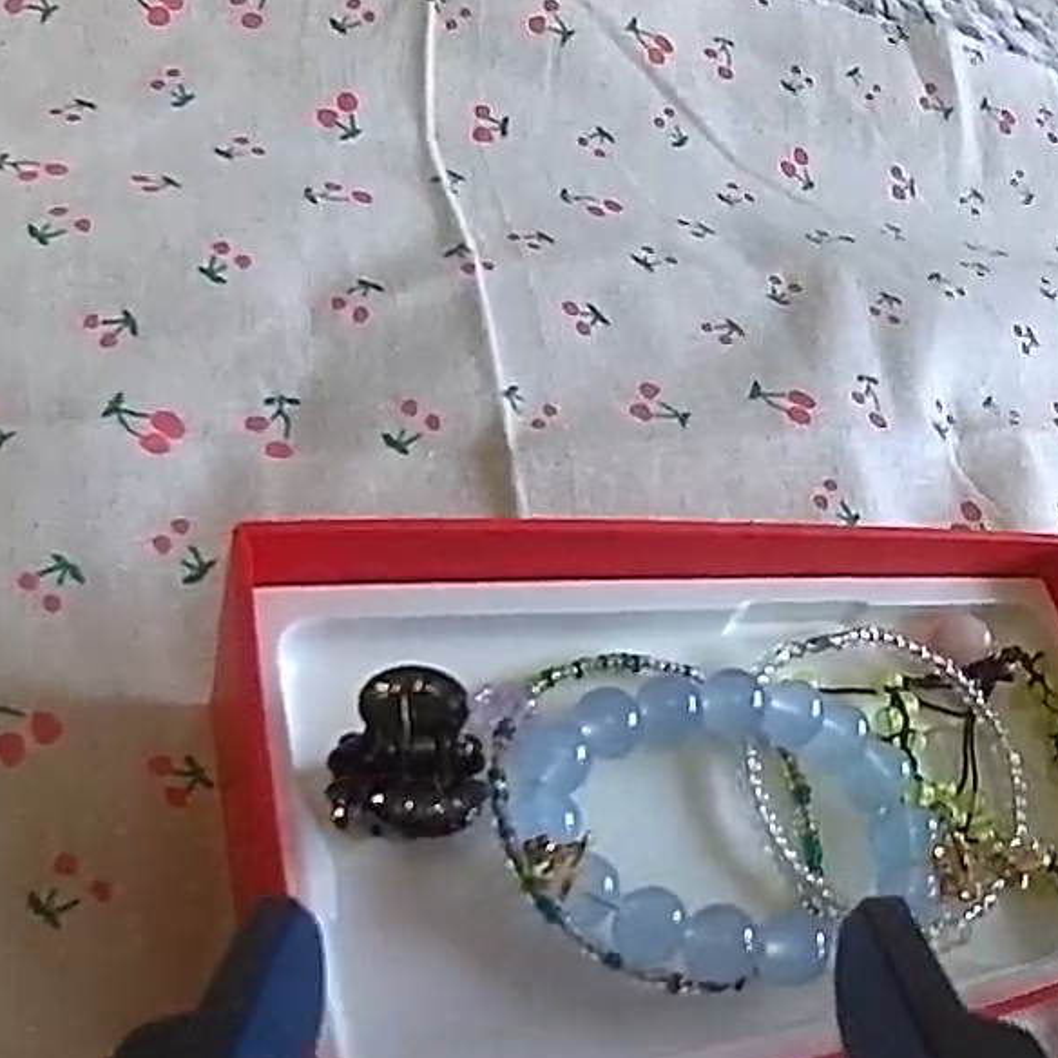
- Grasp planning: width of the black hair clip in cm?
= 2.2
- In three-dimensional space, how far apart are the black hair clip at (413, 774) and the red box at (272, 555) in cm?
= 3.9
- Let me know the depth of the black hair clip. Report lengths in cm.
= 15.4
